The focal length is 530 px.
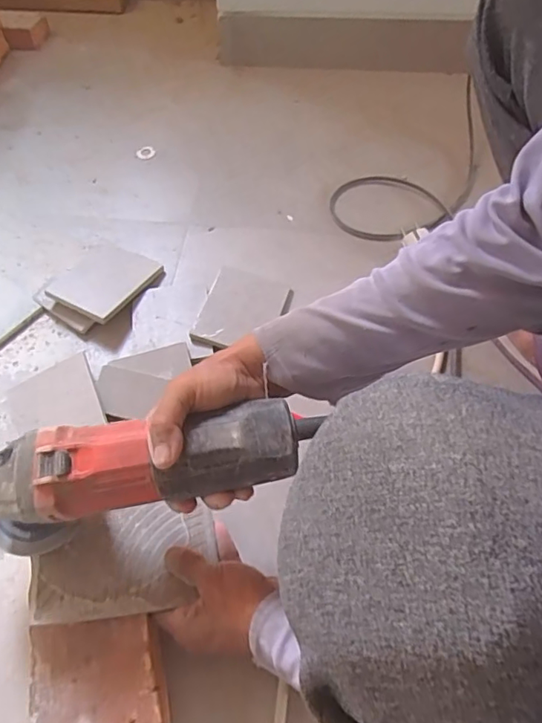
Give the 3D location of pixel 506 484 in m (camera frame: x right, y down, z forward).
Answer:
(0.063, 0.032, 0.151)

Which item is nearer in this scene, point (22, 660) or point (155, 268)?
point (22, 660)

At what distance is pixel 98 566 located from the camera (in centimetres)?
44.2

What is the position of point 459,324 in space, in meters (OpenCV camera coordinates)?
(0.131, -0.028, 0.380)

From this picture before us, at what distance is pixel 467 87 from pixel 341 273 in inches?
17.26

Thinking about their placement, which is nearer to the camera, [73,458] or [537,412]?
[537,412]

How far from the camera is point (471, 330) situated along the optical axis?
15.09 inches

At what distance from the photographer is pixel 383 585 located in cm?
15.6

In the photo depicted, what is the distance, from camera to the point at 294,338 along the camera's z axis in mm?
403

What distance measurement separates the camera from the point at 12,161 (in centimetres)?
76.3

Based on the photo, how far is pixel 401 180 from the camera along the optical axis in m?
0.790

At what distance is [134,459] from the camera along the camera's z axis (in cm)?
37.5

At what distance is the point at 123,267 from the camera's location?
67.0 centimetres

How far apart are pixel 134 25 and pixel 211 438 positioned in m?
0.992

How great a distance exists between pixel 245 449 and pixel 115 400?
24.5cm

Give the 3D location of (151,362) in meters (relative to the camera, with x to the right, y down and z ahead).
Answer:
(-0.135, -0.001, 0.589)

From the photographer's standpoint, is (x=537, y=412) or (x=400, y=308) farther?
(x=400, y=308)

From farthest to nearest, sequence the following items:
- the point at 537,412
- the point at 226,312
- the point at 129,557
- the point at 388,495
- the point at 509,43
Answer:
the point at 226,312
the point at 129,557
the point at 509,43
the point at 537,412
the point at 388,495

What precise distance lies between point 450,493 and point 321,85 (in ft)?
3.062

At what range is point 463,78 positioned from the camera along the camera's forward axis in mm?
911

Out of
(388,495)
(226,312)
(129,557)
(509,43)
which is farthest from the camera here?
(226,312)

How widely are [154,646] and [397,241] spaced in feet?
1.797

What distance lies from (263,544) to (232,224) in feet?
1.391
